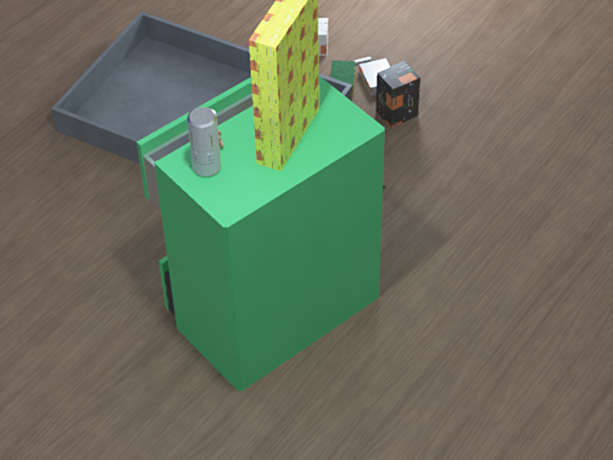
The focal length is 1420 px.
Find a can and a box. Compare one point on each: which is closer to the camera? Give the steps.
Can: at (204, 141), depth ≈ 254.7 cm
Box: at (397, 94), depth ≈ 334.8 cm
Comparison: 254.7 < 334.8
Answer: can
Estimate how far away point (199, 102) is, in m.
3.488
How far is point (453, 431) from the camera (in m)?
2.849
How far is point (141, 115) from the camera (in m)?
3.460
